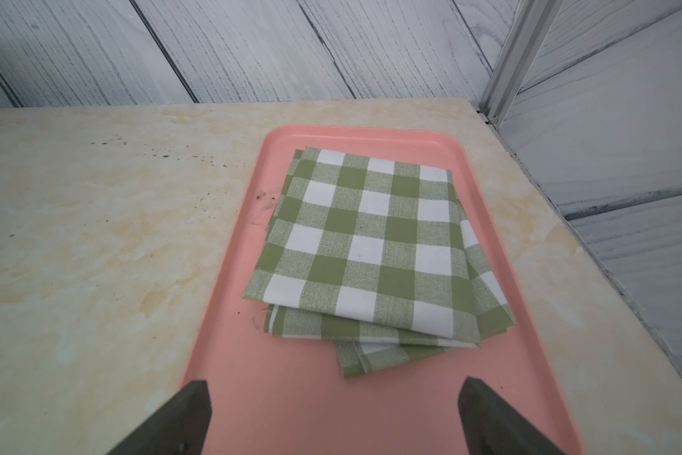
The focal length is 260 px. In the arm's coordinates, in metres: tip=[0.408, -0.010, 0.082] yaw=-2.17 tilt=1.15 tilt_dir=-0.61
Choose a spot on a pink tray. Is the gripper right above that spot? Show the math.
Pink tray: pixel (286, 405)
Going straight down, the gripper lands at: (335, 411)
Gap right in the picture ≈ -0.028 m
Gap up in the picture ≈ 0.002 m
Picture right, in the arm's axes = (cos(yaw), sin(yaw)) = (cos(-2.17), sin(-2.17)) = (-0.564, -0.826)
Picture up, in the arm's axes = (-sin(yaw), cos(yaw)) = (0.826, -0.564)
Move = gap right * picture right + gap up * picture up = -0.028 * (-0.564, -0.826) + 0.002 * (0.826, -0.564) = (0.017, 0.022) m
New position = tip + move = (0.408, -0.010) + (0.017, 0.022) = (0.425, 0.012) m
Distance to move = sqrt(0.017^2 + 0.022^2) = 0.028 m
Lined up (within 0.02 m)? 0.028 >= 0.02, so no
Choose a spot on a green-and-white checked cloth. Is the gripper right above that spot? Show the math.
Green-and-white checked cloth: pixel (369, 254)
Going straight down, the gripper lands at: (335, 411)
Gap right in the picture ≈ 0.023 m
Gap up in the picture ≈ 0.089 m
Picture right, in the arm's axes = (cos(yaw), sin(yaw)) = (cos(-2.17), sin(-2.17)) = (-0.564, -0.826)
Picture up, in the arm's axes = (-sin(yaw), cos(yaw)) = (0.826, -0.564)
Move = gap right * picture right + gap up * picture up = 0.023 * (-0.564, -0.826) + 0.089 * (0.826, -0.564) = (0.061, -0.069) m
New position = tip + move = (0.408, -0.010) + (0.061, -0.069) = (0.469, -0.079) m
Distance to move = sqrt(0.061^2 + (-0.069)^2) = 0.092 m
Lined up (within 0.02 m)? 0.092 >= 0.02, so no
